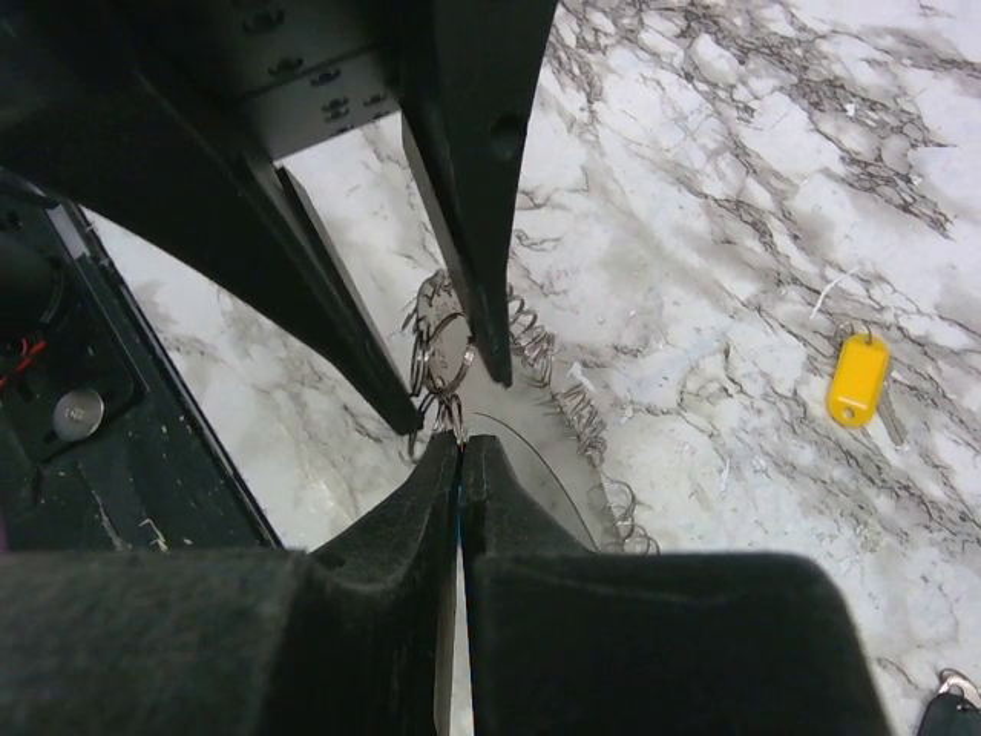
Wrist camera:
Estimate the physical length of the small yellow key @ (863,359) from the picture. Answer in a sentence. Based on the photo, the length of the small yellow key @ (863,359) is estimated at 4.8 centimetres.
Need depth of the marble @ (751,180) from the camera. Answer in a sentence. Relative to the camera, the marble @ (751,180) sits at a depth of 33.8 centimetres.
Tell me if the small yellow key @ (863,359) would slide into a 6 centimetres opening without touching the sides. Yes or no? Yes
